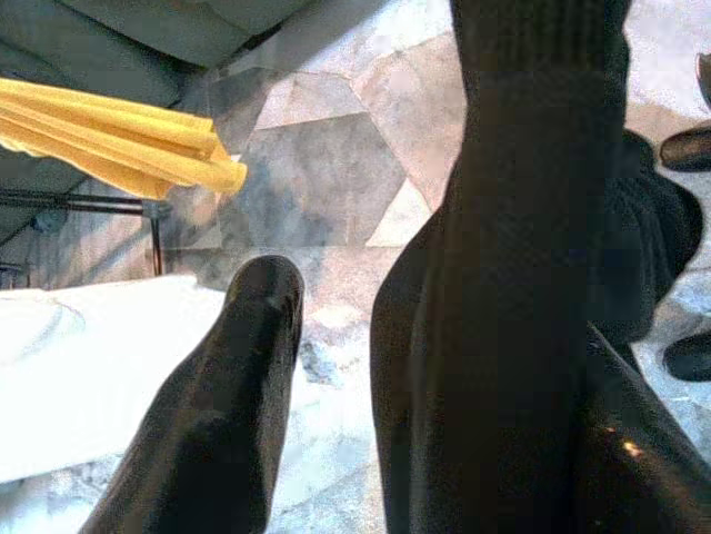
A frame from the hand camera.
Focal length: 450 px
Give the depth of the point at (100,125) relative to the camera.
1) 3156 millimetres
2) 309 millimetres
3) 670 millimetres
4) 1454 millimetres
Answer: 3
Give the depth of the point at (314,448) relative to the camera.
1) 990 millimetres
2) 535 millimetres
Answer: 1
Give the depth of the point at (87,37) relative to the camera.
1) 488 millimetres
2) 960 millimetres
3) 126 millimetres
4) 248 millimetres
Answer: 2
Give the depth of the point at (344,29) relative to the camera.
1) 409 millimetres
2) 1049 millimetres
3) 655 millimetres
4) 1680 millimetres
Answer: 2
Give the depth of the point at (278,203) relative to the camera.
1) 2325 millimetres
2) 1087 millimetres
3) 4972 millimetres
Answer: 2
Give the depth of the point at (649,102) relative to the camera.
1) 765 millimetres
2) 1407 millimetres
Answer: 1
